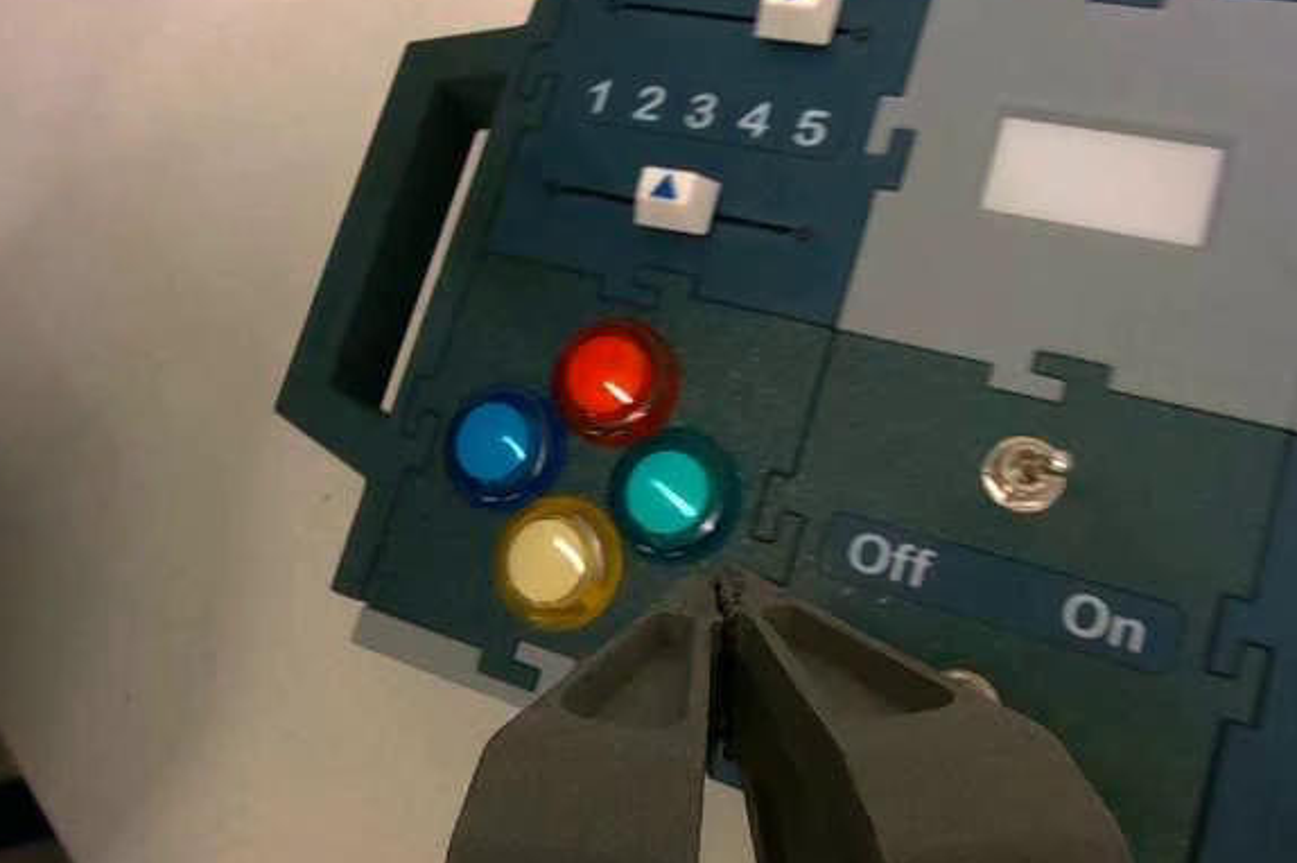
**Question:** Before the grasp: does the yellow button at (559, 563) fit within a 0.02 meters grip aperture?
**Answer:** no

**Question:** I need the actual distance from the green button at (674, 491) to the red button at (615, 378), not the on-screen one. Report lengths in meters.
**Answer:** I'd say 0.032 meters.

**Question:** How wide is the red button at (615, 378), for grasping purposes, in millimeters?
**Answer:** It measures about 31 millimeters.

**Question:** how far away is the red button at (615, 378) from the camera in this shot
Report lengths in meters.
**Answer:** Approximately 0.237 meters.

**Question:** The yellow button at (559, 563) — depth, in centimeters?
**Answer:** 23.2 centimeters, roughly.

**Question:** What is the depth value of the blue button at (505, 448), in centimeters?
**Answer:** 24.1 centimeters, roughly.

